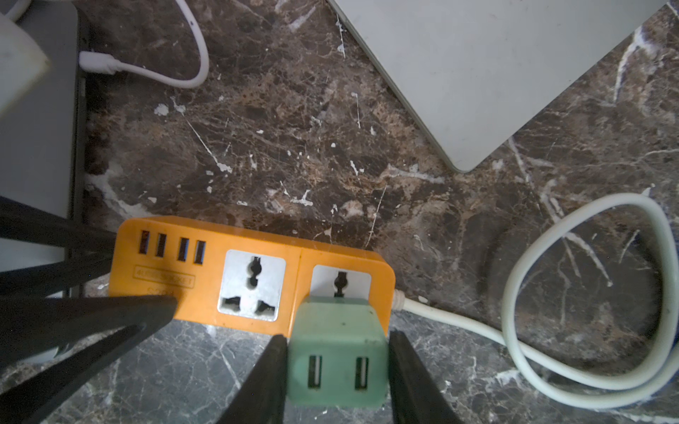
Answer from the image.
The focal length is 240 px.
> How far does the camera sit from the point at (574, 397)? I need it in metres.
0.160
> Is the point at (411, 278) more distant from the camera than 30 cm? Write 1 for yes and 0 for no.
0
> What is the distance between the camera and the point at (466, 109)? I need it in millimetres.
158
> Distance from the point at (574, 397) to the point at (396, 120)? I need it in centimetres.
21.4
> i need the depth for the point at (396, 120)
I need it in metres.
0.169
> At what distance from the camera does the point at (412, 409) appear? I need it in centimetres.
6.6
